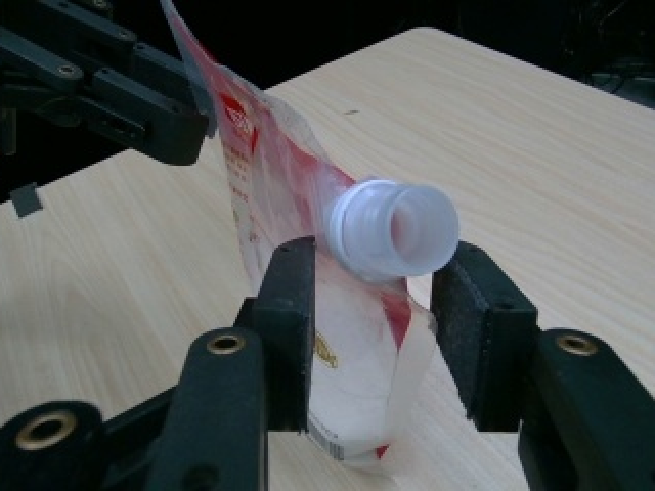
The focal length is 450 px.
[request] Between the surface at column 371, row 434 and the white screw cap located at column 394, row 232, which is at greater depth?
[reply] That would be the surface at column 371, row 434.
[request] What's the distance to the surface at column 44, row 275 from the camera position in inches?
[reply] Maybe 13.8 inches.
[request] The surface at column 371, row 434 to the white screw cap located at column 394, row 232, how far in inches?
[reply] About 4.8 inches, straight-line.
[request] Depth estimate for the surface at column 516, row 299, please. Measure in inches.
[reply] 2.9 inches, roughly.
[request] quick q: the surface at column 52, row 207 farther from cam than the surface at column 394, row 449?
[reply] Yes
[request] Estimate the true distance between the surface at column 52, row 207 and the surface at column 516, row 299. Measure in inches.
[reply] My estimate is 17.2 inches.
